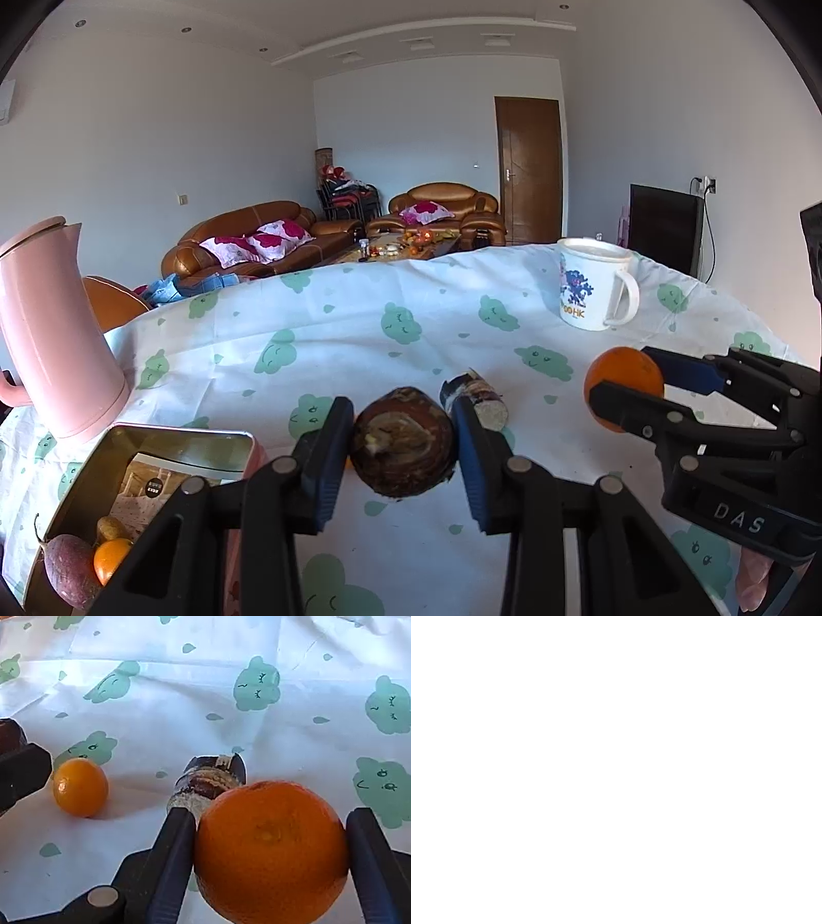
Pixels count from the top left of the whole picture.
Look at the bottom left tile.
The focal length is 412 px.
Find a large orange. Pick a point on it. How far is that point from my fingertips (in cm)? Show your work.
Where the fingertips would meet: pixel (271, 825), depth ≈ 12.9 cm
Large orange: pixel (272, 880), depth ≈ 9.8 cm
Ahead = object depth − fingertip depth = 9.8 − 12.9 = -3.1 cm
Right of the fingertips ≈ 0.0 cm
Down from the fingertips ≈ 0.6 cm
Straight-line distance = √(ahead² + right² + down²) = √((-3.1)² + 0.0² + 0.6²) = 3.2 cm
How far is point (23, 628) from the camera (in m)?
0.453
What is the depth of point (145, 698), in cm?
36.4
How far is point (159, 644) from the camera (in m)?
0.414
